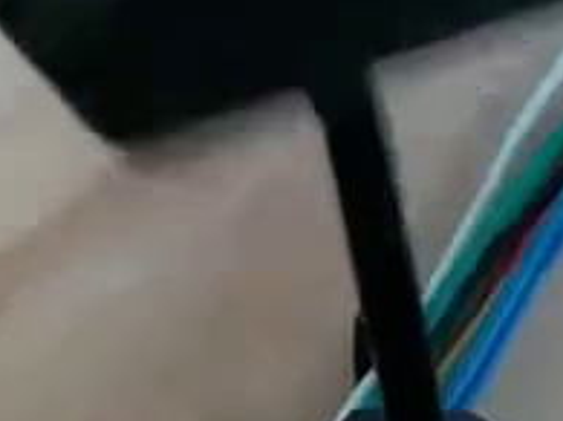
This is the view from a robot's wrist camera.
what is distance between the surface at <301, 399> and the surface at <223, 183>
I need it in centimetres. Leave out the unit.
3
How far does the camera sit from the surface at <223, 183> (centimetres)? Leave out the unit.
13
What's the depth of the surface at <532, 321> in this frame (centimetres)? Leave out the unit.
13
